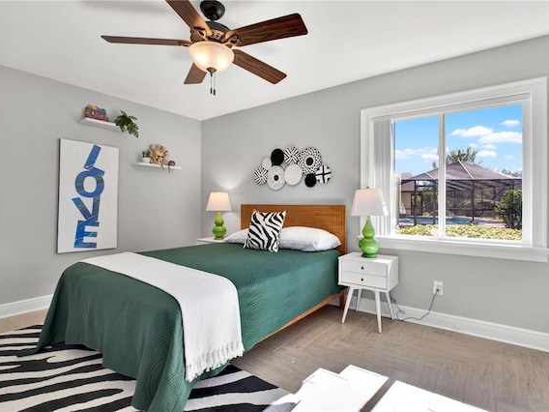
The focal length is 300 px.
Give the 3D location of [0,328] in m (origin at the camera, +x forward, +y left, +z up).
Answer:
(2.79, 2.45, -1.10)

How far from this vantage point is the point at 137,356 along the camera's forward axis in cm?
171

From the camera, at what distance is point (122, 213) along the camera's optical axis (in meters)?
3.94

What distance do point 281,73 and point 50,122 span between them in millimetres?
2685

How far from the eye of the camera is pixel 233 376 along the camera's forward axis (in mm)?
1971

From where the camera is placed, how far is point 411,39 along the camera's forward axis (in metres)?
2.38

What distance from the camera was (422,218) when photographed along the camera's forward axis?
9.77 ft

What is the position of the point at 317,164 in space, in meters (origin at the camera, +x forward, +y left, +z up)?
(3.55, -0.51, 0.48)

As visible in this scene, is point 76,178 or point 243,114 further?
point 243,114

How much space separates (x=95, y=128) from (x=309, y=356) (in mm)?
3474

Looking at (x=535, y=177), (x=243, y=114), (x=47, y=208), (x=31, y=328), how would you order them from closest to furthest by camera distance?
(x=535, y=177) → (x=31, y=328) → (x=47, y=208) → (x=243, y=114)

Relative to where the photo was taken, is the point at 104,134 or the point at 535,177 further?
the point at 104,134

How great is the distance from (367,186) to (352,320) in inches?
53.2

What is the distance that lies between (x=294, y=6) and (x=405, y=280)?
2542mm

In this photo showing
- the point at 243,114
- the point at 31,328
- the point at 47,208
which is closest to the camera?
the point at 31,328

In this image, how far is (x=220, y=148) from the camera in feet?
15.3

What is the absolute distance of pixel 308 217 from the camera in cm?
358

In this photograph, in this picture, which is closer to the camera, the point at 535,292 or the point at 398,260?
the point at 535,292

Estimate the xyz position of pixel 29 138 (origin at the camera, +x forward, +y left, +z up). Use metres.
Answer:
(3.19, 2.52, 0.69)

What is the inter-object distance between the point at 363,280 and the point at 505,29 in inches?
89.0

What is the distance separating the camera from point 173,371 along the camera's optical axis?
150 cm

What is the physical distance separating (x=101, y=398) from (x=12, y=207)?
2388 millimetres

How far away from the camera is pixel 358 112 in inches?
128
